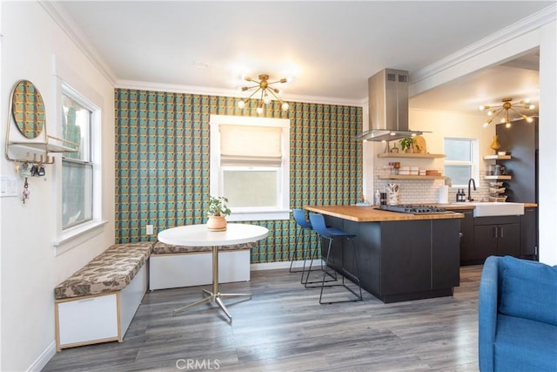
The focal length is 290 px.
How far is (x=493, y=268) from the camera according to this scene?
6.08 feet

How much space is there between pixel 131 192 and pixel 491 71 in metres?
4.67

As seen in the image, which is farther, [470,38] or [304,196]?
[304,196]

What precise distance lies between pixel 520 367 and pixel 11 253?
9.60ft

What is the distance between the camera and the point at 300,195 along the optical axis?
4473 mm

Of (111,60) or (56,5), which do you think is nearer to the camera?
(56,5)

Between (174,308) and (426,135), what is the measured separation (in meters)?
4.74

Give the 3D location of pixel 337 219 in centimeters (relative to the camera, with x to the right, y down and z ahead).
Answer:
(83, 47, 409)

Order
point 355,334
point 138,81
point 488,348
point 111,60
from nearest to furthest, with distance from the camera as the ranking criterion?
point 488,348, point 355,334, point 111,60, point 138,81

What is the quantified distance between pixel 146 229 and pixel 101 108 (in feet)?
5.26

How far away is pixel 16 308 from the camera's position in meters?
1.75

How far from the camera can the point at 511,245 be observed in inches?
183

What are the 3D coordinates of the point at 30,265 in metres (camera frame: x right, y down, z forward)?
(-1.62, 0.52, 1.90)

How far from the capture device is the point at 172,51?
2951mm

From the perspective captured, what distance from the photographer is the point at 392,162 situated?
4852 millimetres

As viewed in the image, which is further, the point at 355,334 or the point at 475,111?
the point at 475,111

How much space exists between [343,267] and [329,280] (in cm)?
26

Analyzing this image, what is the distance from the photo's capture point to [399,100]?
138 inches

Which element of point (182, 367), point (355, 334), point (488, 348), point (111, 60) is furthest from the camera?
point (111, 60)

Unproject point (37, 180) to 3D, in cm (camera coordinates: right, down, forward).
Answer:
(-167, -4, 201)

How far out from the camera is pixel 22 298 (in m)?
1.80

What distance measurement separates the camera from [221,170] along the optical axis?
4203 millimetres

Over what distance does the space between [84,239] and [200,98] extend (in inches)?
90.7
